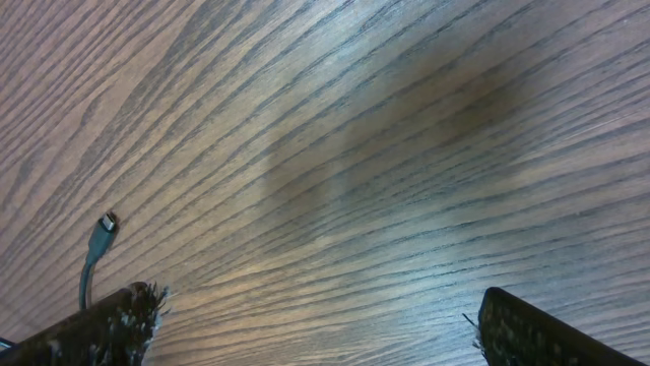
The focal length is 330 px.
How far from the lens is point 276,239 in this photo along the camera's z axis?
0.571 feet

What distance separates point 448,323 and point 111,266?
0.211 metres

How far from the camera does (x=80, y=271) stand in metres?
0.228

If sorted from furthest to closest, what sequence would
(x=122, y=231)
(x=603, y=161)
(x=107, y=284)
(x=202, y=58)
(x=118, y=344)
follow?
(x=107, y=284) > (x=122, y=231) > (x=202, y=58) > (x=603, y=161) > (x=118, y=344)

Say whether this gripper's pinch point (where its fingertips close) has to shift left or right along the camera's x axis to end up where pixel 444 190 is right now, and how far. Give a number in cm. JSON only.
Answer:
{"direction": "right", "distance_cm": 5.3}

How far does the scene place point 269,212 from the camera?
0.169m

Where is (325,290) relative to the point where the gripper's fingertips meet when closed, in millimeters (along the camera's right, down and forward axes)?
(2, 24, 83)

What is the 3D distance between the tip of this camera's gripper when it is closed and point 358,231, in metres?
0.068

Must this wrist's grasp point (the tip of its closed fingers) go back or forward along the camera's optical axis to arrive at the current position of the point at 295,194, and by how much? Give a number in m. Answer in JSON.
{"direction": "forward", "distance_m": 0.067}

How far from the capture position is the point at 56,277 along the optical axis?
238 mm

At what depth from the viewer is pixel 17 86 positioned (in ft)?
0.602

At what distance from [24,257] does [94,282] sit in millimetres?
62

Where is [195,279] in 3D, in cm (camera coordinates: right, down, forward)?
(-7.7, 6.0, 20.1)

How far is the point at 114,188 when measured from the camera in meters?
0.192

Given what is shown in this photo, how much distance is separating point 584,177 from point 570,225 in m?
0.021

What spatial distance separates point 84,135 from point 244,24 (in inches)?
4.60

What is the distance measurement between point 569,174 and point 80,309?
0.315 m

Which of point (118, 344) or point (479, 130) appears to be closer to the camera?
point (118, 344)

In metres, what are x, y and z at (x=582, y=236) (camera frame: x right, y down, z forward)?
(0.106, 0.022, 0.133)

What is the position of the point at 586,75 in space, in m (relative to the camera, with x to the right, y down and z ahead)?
(0.092, -0.037, 0.114)

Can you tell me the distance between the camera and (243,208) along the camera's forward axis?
0.172 m

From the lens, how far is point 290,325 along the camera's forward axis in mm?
194

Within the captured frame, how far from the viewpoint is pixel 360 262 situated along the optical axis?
0.165 metres

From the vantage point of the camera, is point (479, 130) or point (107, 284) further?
point (107, 284)

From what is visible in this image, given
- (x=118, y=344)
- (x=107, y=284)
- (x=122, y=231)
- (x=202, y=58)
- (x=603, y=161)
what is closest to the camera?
(x=118, y=344)

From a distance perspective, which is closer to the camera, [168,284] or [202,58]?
[202,58]

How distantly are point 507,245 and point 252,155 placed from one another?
0.402ft
